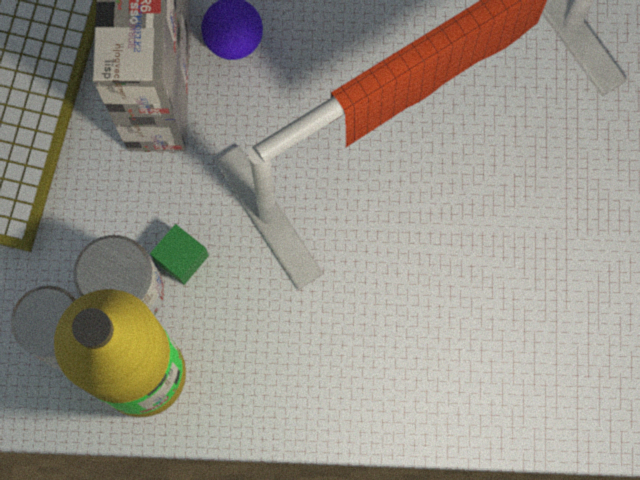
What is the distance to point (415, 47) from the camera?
45.05 inches

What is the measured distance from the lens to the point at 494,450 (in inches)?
51.86

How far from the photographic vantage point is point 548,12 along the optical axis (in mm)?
1403

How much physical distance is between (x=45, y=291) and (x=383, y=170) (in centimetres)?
37.2

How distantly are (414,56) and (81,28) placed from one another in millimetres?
419

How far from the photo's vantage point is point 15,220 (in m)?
1.351

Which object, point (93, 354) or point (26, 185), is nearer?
point (93, 354)

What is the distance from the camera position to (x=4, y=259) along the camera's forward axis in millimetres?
1356

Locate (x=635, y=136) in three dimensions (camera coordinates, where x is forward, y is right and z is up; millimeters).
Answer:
(1387, 328, 108)

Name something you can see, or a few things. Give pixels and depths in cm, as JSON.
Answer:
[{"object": "bottle", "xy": [119, 353], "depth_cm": 106.3}, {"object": "can", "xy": [119, 270], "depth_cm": 124.2}]

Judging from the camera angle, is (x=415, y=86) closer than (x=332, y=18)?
Yes

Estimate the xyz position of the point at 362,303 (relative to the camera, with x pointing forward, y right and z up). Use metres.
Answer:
(1.348, 0.043, -0.064)

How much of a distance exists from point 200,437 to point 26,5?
48.6 centimetres

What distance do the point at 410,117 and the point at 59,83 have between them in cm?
36.5

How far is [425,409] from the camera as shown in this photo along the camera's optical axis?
4.349 ft

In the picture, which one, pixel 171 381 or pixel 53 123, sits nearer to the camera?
pixel 171 381

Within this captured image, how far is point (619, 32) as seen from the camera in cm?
141.1

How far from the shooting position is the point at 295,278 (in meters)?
1.341
